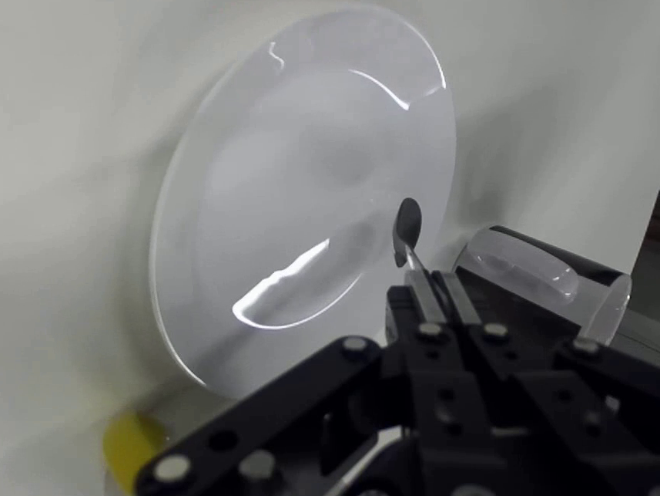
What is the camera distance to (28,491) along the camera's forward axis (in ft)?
0.691

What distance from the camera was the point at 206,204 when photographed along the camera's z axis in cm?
21.1

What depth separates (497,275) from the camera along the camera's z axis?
367 mm

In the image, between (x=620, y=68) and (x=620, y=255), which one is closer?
(x=620, y=68)

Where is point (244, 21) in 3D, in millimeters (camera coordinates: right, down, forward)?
(-32, -85, 198)

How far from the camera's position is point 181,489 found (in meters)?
0.082

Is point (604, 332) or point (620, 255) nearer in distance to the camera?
point (604, 332)

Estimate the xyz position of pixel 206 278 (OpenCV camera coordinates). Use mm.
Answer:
(-53, 13, 225)

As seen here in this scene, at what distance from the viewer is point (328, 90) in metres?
0.234

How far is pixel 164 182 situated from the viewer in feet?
0.612

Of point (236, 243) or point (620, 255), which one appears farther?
point (620, 255)

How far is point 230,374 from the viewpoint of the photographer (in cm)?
24.6

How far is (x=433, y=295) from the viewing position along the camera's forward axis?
15.0 centimetres

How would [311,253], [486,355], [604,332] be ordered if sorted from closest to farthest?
[486,355], [311,253], [604,332]

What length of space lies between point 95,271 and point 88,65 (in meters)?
0.073

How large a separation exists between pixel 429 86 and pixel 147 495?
0.770 feet

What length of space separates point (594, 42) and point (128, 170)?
0.392 metres

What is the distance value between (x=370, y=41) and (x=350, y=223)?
9.4 centimetres

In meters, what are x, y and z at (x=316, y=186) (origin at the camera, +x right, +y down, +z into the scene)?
(-0.007, -0.030, 0.254)

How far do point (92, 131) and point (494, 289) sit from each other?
0.285 m

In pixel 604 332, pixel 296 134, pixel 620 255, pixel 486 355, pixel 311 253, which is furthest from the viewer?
pixel 620 255

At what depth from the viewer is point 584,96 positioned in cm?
44.9

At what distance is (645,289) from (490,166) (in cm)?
222.6
